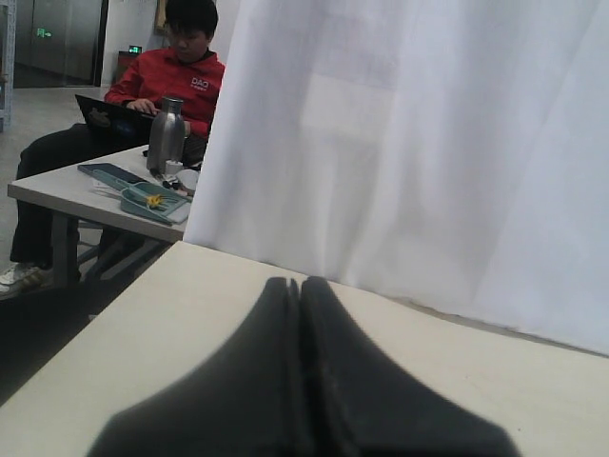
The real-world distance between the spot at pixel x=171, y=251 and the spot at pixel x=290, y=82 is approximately 28.2 centimeters.
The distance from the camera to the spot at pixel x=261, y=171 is 64.4 centimeters.
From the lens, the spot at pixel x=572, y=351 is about 66.1 centimeters away.
